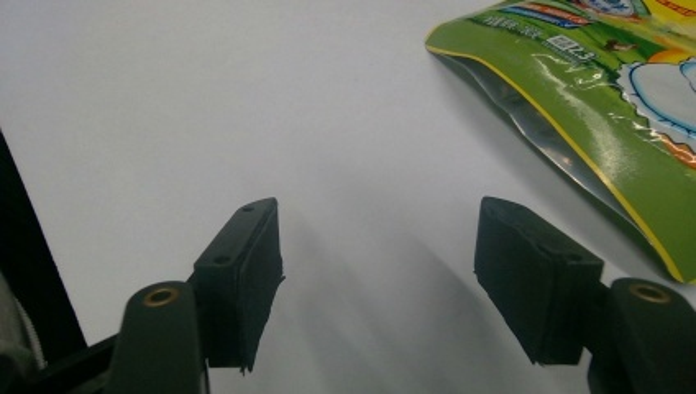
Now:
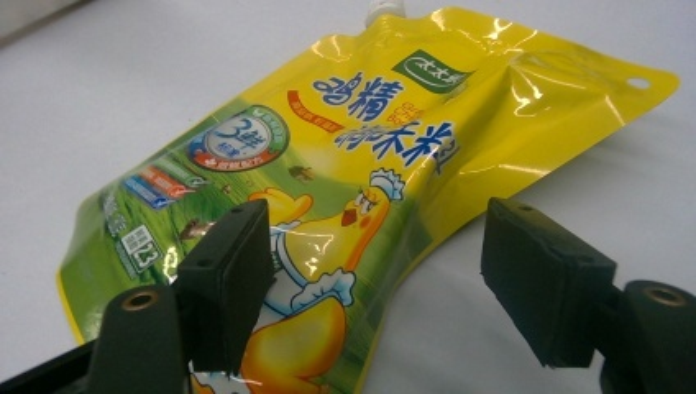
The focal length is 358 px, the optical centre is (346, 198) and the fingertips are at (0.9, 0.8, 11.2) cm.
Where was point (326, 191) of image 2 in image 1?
out of view
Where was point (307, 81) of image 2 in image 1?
out of view
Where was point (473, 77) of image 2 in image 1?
out of view
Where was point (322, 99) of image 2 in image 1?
out of view
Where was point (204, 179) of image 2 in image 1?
[599, 18]
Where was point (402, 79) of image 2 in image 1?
out of view
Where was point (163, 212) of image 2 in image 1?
[576, 30]
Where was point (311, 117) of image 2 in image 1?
[664, 1]
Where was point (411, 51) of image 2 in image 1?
out of view
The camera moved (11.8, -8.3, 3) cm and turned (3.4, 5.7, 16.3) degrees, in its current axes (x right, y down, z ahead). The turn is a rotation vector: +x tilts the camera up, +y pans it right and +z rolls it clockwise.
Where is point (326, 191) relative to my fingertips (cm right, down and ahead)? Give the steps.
Match in image 1: out of view, so can't triangulate
Depth by eye ≈ 12.3 cm
Right of the camera = (x - centre x) * depth / focal length = (326 - 346) * 12.3 / 358 = -0.7 cm
Down from the camera = (y - centre y) * depth / focal length = (191 - 198) * 12.3 / 358 = -0.2 cm
Offset = (right, down, depth) - fingertips = (-0.7, -0.2, 12.3) - (0.9, 0.8, 11.2) = (-1.6, -1.0, 1.1) cm
Would closing now pinch that exact spot? maybe
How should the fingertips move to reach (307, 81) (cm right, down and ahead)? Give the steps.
Match in image 1: out of view, so can't triangulate
Depth by eye ≈ 17.0 cm
Right of the camera = (x - centre x) * depth / focal length = (307 - 346) * 17.0 / 358 = -1.9 cm
Down from the camera = (y - centre y) * depth / focal length = (81 - 198) * 17.0 / 358 = -5.6 cm
Offset = (right, down, depth) - fingertips = (-1.9, -5.6, 17.0) - (0.9, 0.8, 11.2) = (-2.8, -6.4, 5.8) cm
Would closing now pinch that exact spot? no
